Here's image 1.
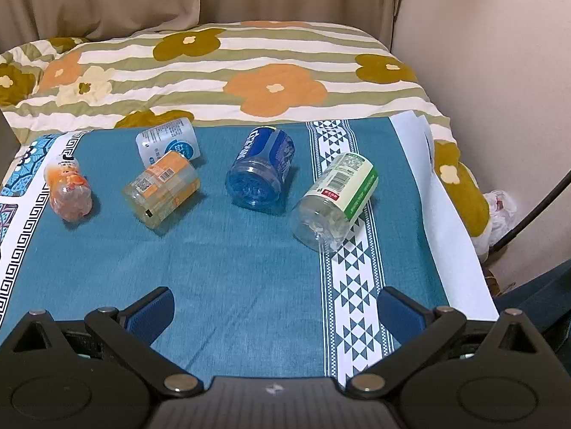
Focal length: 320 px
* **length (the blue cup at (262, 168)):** 10.5 centimeters
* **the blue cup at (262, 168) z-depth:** 34.4 centimeters
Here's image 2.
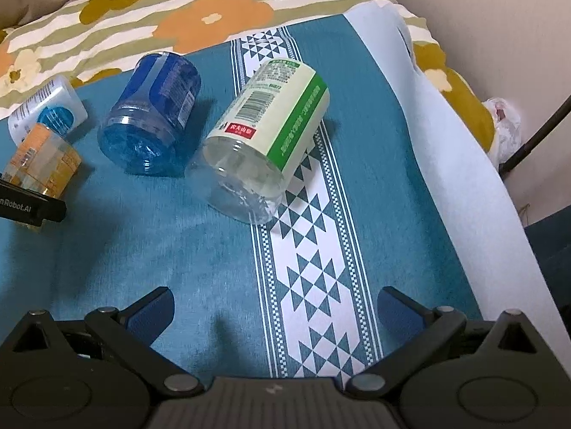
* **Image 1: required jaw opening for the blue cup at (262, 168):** 6.7 centimeters
